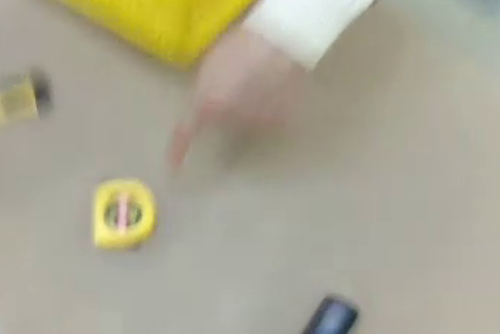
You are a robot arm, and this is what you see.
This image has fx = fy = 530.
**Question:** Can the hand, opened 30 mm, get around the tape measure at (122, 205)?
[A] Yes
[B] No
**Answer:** [B]

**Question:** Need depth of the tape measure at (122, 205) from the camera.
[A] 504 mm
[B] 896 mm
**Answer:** [A]

